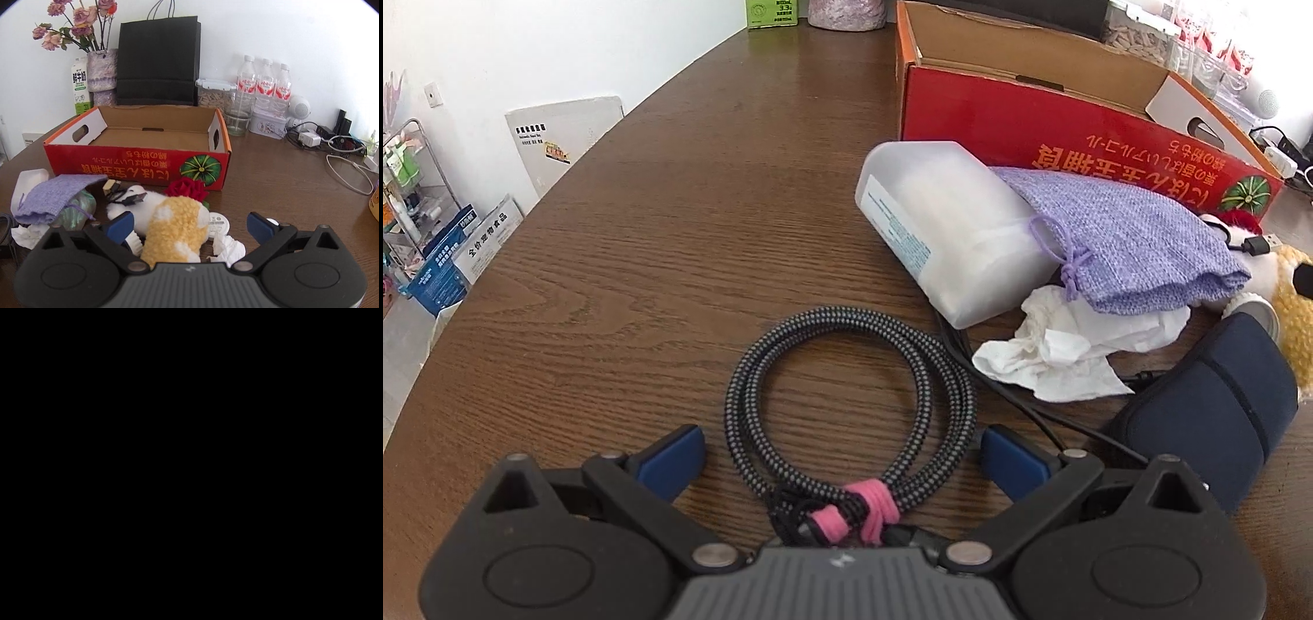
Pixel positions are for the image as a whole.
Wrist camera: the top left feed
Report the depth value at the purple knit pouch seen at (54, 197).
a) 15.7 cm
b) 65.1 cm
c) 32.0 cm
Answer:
a
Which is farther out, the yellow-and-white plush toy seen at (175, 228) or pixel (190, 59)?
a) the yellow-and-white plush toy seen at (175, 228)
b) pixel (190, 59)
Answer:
b
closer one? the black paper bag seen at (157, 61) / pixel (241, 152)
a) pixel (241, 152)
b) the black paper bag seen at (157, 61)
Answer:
a
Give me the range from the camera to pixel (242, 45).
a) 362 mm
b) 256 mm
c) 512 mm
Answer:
c
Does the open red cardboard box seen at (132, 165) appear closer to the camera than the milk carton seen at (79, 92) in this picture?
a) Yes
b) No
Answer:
a
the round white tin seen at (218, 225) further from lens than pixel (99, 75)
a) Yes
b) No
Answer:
b
